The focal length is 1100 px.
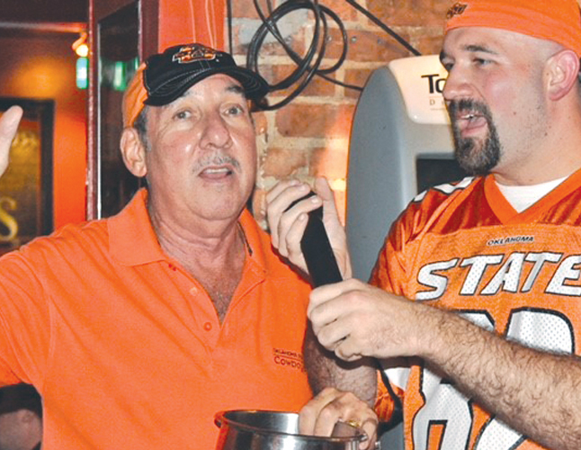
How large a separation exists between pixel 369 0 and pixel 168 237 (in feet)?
3.24

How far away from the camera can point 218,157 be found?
227 centimetres

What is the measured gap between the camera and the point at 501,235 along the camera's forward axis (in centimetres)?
208

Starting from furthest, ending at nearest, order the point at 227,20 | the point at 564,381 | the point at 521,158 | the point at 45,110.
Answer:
the point at 45,110 → the point at 227,20 → the point at 521,158 → the point at 564,381

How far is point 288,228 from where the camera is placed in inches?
77.2

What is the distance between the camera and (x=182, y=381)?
2.11 m

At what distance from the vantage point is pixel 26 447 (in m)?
3.71

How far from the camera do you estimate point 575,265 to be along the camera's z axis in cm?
196

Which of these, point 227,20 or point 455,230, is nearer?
point 455,230

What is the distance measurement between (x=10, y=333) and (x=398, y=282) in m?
0.76

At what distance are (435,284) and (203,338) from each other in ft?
1.54

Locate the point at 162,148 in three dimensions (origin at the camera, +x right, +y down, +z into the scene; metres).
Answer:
(-0.27, -0.16, 2.32)

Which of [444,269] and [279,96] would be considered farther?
[279,96]

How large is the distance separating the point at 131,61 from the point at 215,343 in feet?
3.46

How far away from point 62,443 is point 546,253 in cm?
97

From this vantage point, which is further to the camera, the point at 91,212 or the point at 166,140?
the point at 91,212

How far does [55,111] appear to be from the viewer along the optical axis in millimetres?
7062

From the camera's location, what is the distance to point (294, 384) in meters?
2.21

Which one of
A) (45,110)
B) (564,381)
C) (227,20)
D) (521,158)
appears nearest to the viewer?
(564,381)

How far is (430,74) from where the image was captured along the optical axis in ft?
8.73

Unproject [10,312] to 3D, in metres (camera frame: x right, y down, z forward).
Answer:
(-0.53, 0.16, 2.06)

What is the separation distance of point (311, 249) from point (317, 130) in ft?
3.42

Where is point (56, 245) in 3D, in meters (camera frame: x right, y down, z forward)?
(-0.47, 0.04, 2.21)
